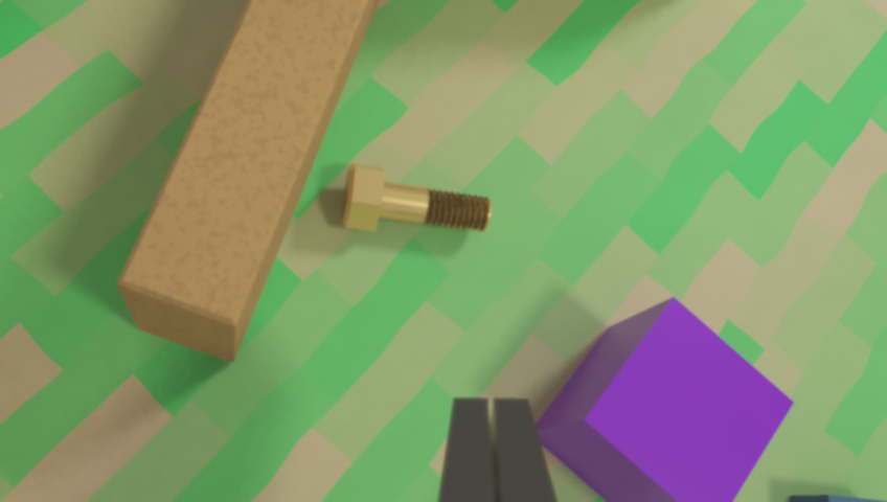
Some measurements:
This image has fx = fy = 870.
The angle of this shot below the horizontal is 69°.
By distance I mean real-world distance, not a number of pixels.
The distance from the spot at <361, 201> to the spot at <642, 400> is 7cm.
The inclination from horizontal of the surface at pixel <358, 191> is 2°.
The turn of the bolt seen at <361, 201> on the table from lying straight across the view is 4°.
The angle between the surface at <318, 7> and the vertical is 90°.
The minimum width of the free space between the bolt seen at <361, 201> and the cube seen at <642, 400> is 3cm.
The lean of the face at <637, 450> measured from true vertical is 90°.
